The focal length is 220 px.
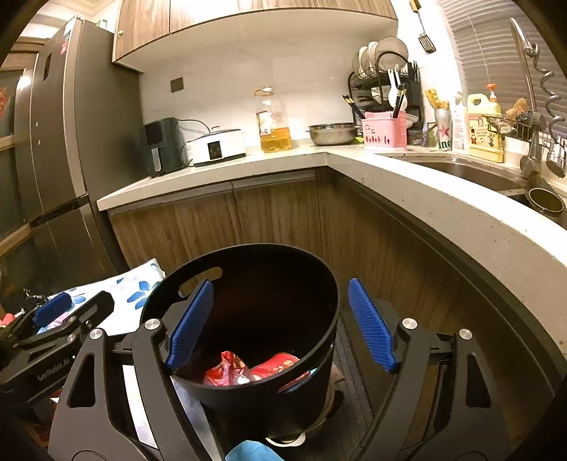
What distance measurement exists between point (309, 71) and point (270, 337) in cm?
132.4

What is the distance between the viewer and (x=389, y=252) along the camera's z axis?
386mm

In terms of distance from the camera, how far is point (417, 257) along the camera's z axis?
0.926 feet

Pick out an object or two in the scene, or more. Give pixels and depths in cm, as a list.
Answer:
- crinkled wrapper (227, 369): 24.5 cm
- paper cup (276, 365): 29.5 cm

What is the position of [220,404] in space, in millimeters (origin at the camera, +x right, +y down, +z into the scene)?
(-51, 150, 130)

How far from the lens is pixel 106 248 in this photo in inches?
28.68

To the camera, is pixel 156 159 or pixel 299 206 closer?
pixel 299 206

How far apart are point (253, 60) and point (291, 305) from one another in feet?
4.28

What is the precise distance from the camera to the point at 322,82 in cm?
106.6

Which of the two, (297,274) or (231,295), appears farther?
(231,295)

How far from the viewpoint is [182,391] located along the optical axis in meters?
0.18

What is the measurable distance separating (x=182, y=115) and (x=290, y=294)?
1.25 metres

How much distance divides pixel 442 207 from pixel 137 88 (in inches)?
61.80

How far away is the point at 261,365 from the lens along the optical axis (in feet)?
0.98

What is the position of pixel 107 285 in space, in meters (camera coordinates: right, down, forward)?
(-0.441, 0.151, 0.401)

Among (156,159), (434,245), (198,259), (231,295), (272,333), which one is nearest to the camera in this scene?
(434,245)

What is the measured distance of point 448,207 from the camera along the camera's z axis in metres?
0.17

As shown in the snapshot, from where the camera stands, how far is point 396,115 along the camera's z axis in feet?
1.73
